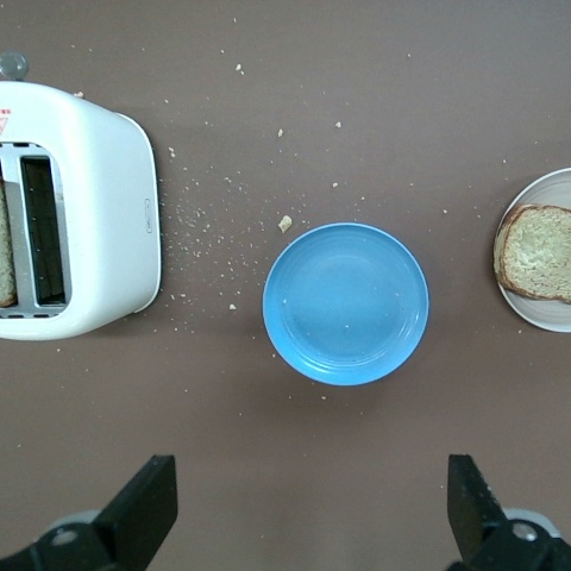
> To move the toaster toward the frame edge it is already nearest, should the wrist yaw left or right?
right
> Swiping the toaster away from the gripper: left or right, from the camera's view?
left
